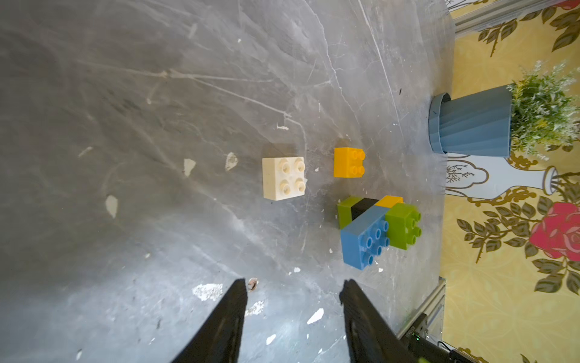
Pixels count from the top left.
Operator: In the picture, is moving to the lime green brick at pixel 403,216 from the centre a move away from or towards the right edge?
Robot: Towards
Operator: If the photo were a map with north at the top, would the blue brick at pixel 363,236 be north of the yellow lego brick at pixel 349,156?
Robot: No
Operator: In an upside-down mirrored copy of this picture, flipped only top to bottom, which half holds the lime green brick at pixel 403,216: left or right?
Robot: Right
